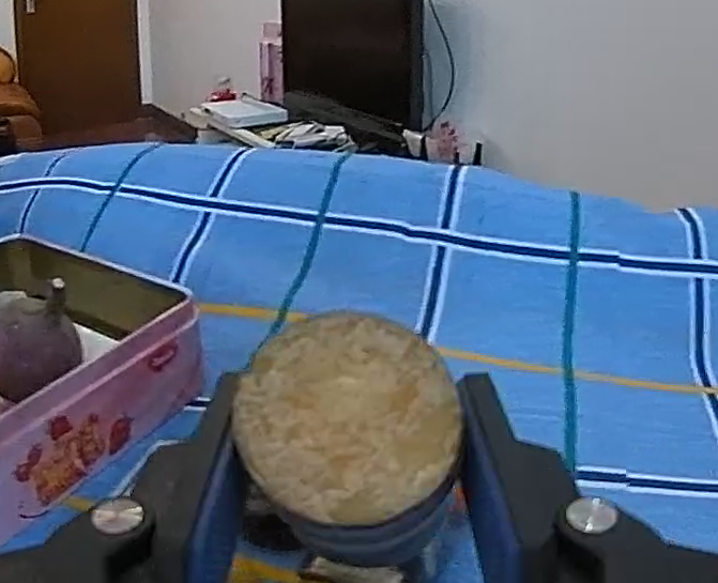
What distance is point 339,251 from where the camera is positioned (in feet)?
1.288

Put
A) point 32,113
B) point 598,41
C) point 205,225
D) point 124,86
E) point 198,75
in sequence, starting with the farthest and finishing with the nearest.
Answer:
point 124,86, point 198,75, point 32,113, point 598,41, point 205,225

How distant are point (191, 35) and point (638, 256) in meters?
3.604

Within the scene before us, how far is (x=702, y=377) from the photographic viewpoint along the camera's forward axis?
31.1cm

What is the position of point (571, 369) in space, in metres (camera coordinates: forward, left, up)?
(0.323, -0.109, -0.041)

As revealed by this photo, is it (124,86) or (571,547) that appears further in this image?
(124,86)

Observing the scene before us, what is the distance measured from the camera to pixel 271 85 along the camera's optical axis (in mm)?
2544

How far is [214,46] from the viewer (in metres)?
3.218

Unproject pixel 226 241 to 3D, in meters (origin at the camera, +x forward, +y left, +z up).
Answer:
(0.408, 0.084, 0.031)

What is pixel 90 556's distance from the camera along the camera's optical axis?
69 millimetres

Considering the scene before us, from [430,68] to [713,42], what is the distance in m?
0.915

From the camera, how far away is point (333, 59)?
2054 millimetres

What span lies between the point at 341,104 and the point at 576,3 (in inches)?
35.57

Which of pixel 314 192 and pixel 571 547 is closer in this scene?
pixel 571 547

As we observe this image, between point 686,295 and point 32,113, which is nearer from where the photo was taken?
point 686,295

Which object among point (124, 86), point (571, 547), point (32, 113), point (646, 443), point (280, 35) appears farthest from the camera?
point (124, 86)

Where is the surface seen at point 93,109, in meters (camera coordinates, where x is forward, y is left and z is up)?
(4.211, 1.866, 1.247)

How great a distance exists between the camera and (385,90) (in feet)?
6.153

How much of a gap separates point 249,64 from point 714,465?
9.720 ft

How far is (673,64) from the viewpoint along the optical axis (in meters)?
1.231

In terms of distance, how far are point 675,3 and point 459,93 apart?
0.743 m

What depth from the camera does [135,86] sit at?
14.211ft

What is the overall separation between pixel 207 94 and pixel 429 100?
1945mm
